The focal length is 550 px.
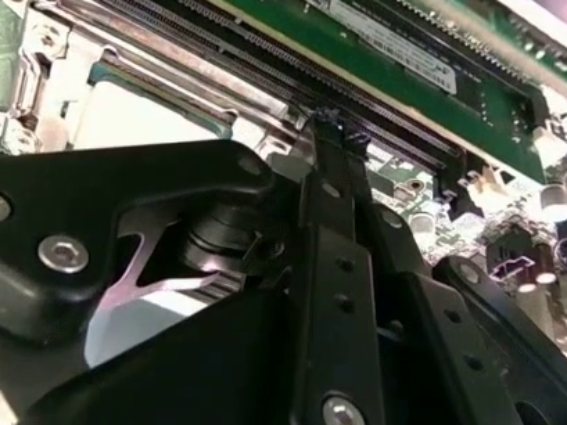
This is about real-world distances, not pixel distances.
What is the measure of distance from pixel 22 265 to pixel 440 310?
6.2 centimetres

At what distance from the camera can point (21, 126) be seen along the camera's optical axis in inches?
6.77

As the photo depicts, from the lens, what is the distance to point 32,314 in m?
0.068

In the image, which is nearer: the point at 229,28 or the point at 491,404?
the point at 491,404

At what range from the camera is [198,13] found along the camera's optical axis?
5.32 inches

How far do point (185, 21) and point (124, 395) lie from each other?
98 millimetres

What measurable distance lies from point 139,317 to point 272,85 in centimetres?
13.8

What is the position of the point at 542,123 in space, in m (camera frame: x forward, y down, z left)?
(0.128, -0.021, -0.061)

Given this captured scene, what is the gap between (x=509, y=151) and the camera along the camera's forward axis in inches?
4.60

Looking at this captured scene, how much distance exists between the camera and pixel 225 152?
0.113 metres

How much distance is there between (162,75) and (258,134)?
0.103 ft

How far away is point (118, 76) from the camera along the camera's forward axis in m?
0.150

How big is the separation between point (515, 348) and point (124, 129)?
0.390 ft

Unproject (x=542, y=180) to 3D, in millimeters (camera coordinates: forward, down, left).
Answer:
(118, -7, -56)

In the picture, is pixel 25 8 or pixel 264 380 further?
pixel 25 8

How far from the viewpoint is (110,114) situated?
15.8 centimetres

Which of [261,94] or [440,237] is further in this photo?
[440,237]

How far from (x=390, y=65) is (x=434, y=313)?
5.1 centimetres

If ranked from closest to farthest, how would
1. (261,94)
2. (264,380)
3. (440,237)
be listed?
1. (264,380)
2. (261,94)
3. (440,237)

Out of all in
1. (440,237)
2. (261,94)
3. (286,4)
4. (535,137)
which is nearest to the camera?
(286,4)

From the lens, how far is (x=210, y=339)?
7.5 centimetres

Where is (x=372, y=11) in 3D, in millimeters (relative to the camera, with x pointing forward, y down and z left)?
(118, -44, -19)

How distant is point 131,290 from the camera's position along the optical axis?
0.107 meters
